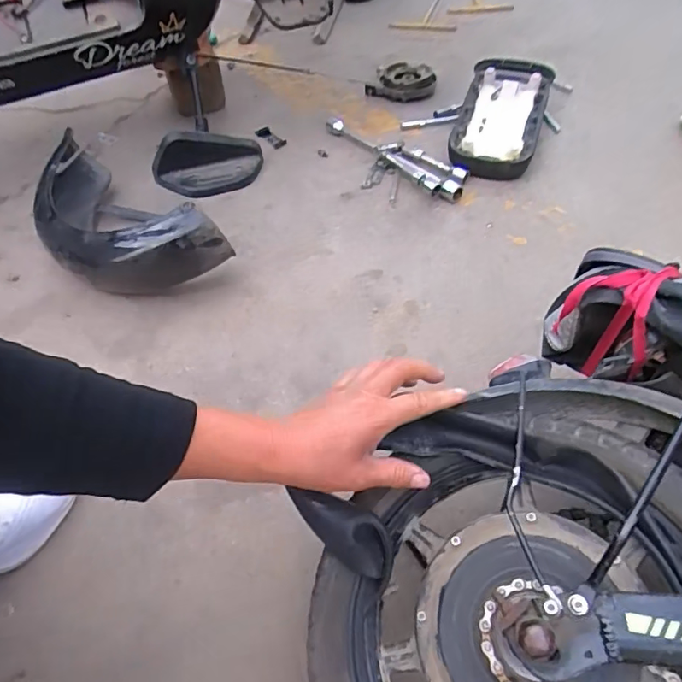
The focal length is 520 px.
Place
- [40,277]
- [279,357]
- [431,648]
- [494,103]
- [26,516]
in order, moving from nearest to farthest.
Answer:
[431,648]
[26,516]
[279,357]
[40,277]
[494,103]

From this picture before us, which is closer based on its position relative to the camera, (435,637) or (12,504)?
(435,637)

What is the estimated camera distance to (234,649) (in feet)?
1.626

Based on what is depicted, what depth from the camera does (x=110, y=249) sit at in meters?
0.717

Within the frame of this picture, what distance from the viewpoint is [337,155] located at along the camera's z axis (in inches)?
39.46

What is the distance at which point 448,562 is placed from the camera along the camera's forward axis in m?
0.415

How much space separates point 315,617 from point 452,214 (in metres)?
0.678

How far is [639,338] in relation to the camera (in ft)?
1.380

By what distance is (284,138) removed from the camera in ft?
3.491

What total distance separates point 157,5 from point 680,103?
968 millimetres

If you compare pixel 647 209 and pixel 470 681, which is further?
pixel 647 209

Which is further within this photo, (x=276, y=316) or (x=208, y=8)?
(x=208, y=8)

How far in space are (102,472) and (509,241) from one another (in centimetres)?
69.7

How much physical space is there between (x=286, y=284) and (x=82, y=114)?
0.745m

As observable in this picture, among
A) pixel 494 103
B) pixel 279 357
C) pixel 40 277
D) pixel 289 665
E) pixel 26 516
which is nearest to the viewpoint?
pixel 289 665

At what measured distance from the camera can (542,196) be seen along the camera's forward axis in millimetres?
906

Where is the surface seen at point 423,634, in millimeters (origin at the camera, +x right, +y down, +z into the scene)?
(63, 224, 397)

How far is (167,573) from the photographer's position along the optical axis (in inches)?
21.34

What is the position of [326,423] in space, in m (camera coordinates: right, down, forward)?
(-0.011, 0.060, 0.378)

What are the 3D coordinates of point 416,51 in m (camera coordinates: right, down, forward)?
(0.194, -0.743, 1.337)

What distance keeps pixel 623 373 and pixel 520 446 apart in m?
0.132

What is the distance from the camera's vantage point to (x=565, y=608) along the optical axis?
1.084 feet

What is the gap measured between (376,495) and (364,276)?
424 mm
